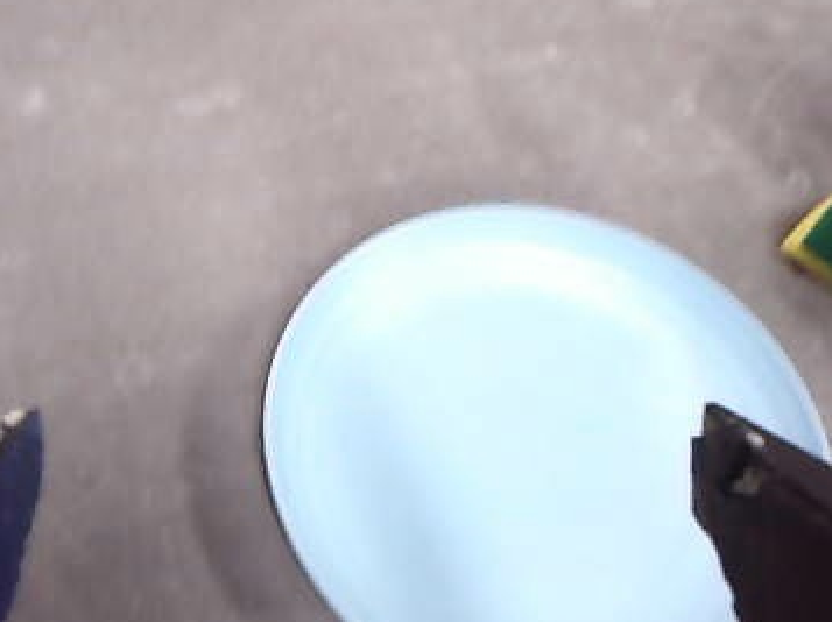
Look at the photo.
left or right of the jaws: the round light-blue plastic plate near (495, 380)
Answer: Right
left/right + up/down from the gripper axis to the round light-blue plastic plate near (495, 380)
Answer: 4.8 centimetres right, then 12.3 centimetres down
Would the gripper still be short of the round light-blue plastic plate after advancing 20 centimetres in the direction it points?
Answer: Yes
